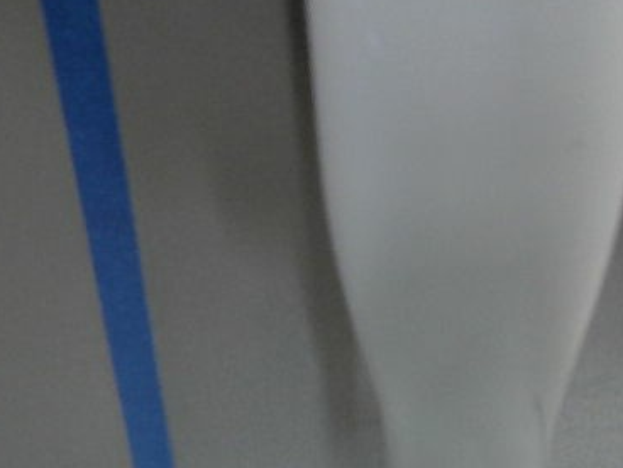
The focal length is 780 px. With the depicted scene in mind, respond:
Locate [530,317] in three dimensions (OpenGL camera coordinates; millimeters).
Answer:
(41, -16, -145)

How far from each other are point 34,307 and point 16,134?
4.2 cm

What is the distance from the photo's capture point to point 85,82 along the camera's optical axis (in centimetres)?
14.6

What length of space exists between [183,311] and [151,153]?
3.8 cm

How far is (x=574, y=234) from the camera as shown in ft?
0.471

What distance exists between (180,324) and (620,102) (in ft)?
0.338

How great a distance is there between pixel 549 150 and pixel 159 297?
88mm

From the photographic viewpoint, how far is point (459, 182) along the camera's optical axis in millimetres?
134

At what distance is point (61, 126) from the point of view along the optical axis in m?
0.152

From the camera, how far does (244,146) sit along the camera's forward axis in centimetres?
15.1

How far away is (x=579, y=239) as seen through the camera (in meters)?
0.145

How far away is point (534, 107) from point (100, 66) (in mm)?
78

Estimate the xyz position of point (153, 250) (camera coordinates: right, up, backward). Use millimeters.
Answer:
(-32, -3, -166)

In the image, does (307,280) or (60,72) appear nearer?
(60,72)

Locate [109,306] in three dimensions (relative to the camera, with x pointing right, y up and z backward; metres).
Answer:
(-0.043, -0.015, -0.175)

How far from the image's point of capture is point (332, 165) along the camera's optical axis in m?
0.144

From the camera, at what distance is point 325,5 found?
0.428ft

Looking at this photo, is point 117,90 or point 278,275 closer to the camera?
point 117,90

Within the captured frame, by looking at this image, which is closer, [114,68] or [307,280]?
[114,68]

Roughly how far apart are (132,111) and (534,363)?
8.9 cm

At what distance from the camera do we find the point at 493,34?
0.124 m
